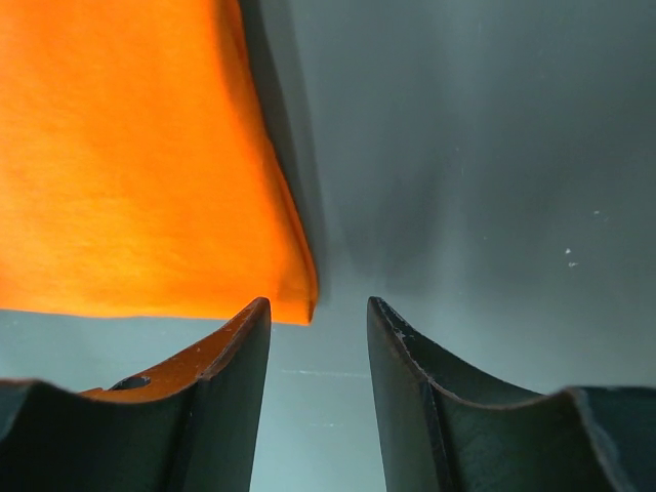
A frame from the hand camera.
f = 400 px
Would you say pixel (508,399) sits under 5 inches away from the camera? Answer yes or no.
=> Yes
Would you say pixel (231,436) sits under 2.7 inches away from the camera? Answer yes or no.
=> No
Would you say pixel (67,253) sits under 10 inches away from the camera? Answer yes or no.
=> Yes
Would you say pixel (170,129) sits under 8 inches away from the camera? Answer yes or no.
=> Yes
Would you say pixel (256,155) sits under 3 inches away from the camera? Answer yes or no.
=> No
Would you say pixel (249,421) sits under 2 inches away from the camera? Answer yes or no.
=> No
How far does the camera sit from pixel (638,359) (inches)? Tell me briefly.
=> 5.6 inches or so.
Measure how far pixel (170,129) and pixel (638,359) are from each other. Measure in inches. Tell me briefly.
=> Straight line: 7.2 inches.
